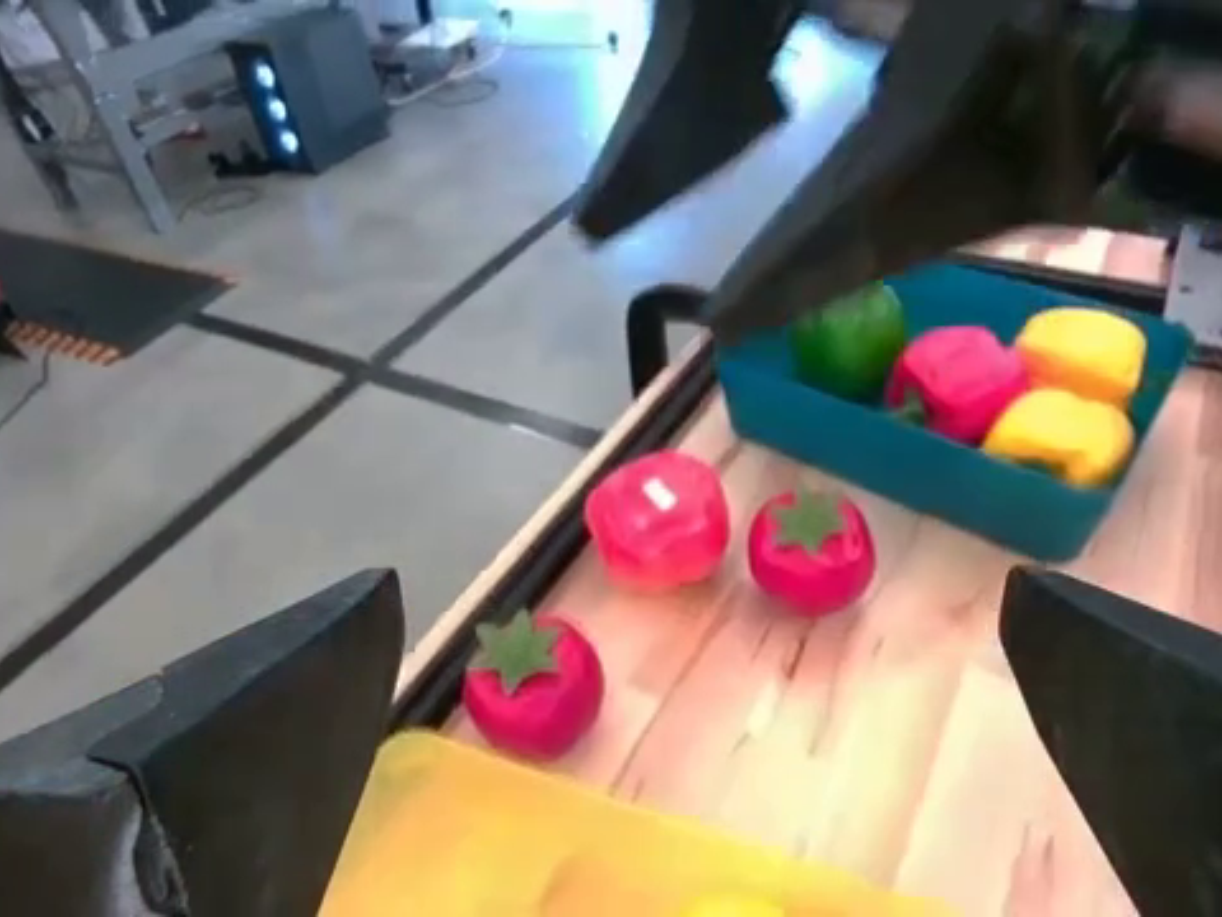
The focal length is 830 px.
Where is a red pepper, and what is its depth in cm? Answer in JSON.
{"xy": [961, 378], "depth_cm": 49.7}
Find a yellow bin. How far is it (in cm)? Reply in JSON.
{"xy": [484, 839], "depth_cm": 37.7}
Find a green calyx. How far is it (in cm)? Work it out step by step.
Location: (520, 645)
Edges: (479, 669), (548, 630)
Apparent size = √((548 − 479)² + (669 − 630)²) = 79 px
Physical size ≈ 3.6 cm
Depth = focal length × physical size / apparent size = 830 × 3.6 / 79 = 37.8 cm
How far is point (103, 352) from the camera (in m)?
2.371
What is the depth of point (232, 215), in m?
3.008
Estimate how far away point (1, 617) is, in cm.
165.6
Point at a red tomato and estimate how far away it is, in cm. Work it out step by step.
Location: (808, 533)
Edges: (749, 554), (874, 554)
Apparent size = 874 − 749 = 125 px
Physical size ≈ 6.4 cm
Depth = focal length × physical size / apparent size = 830 × 6.4 / 125 = 42.5 cm
